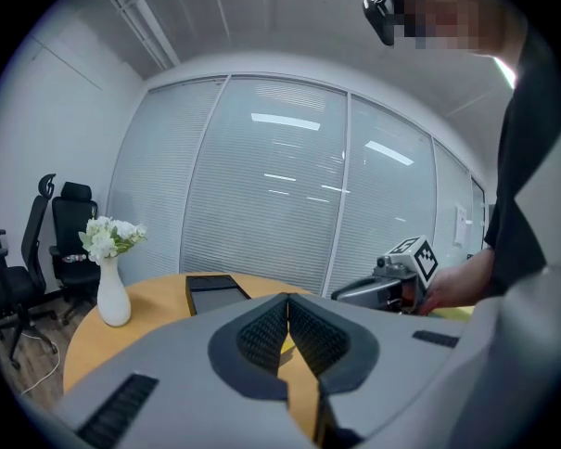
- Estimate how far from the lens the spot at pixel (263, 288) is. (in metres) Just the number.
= 0.752
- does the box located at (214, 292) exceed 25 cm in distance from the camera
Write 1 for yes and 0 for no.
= 1
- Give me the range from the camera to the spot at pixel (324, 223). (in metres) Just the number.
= 0.927
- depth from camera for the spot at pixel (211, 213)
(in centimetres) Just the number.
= 91.4
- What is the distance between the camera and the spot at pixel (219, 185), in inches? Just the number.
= 36.0
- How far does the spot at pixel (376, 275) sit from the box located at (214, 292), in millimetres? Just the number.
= 528
